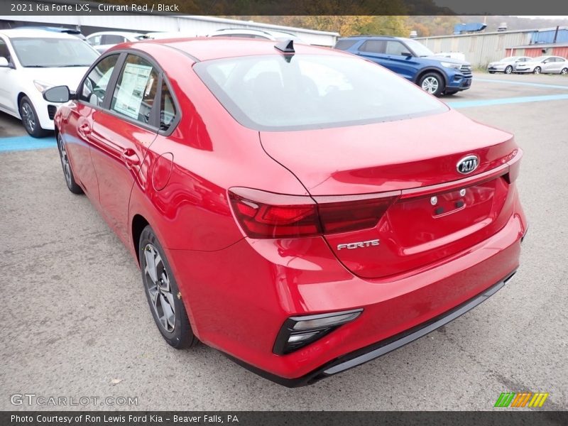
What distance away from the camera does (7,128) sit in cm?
797

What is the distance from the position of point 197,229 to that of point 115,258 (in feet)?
6.02

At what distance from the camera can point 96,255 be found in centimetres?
349

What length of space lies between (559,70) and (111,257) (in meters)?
38.2

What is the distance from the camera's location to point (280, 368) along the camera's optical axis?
5.62 ft

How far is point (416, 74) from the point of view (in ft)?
42.9

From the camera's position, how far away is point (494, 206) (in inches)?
83.6

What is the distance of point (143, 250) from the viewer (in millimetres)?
2557

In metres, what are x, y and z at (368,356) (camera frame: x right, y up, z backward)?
(0.35, -0.59, -1.79)

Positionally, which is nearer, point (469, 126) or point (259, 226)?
point (259, 226)

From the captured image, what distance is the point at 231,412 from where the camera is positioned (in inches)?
81.4

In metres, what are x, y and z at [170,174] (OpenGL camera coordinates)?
(-0.54, 0.18, -2.09)

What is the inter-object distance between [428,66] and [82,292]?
12396 millimetres

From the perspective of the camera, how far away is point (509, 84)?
19.6 meters

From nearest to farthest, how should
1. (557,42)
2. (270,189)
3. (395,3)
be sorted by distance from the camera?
1. (270,189)
2. (557,42)
3. (395,3)

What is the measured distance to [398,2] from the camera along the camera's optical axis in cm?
7869

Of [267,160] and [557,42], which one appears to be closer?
[267,160]

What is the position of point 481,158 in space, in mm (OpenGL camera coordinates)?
(874, 240, -1938)

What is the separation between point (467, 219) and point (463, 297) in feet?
1.18

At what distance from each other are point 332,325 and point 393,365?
881 mm

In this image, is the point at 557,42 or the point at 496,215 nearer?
the point at 496,215

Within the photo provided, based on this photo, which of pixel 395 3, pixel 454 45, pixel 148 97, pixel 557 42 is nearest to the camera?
pixel 148 97

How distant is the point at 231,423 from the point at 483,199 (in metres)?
1.56
